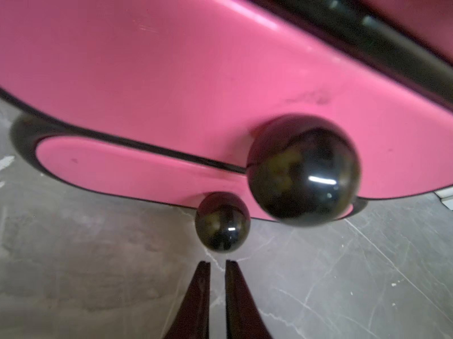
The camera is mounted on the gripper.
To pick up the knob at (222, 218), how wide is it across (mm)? To fit around the knob at (222, 218), the fingers should spread 29 millimeters.
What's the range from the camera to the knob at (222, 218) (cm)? The knob at (222, 218) is at a depth of 9.5 centimeters.
